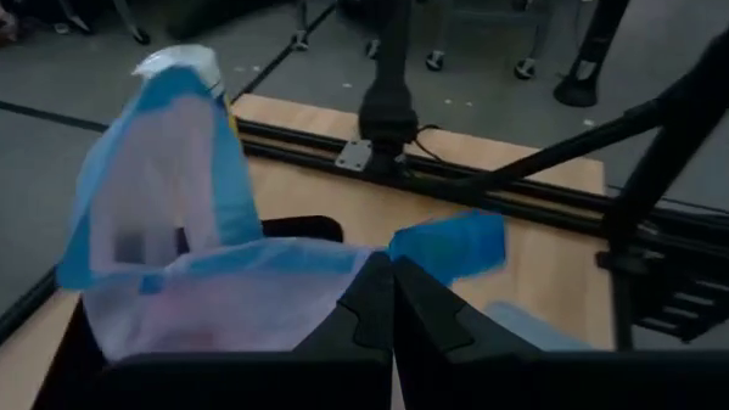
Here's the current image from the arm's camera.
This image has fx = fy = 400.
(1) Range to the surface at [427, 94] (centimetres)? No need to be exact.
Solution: 249
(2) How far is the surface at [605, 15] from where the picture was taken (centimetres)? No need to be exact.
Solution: 203
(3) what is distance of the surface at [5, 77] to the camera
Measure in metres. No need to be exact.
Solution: 2.84
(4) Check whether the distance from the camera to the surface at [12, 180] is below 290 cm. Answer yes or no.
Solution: yes
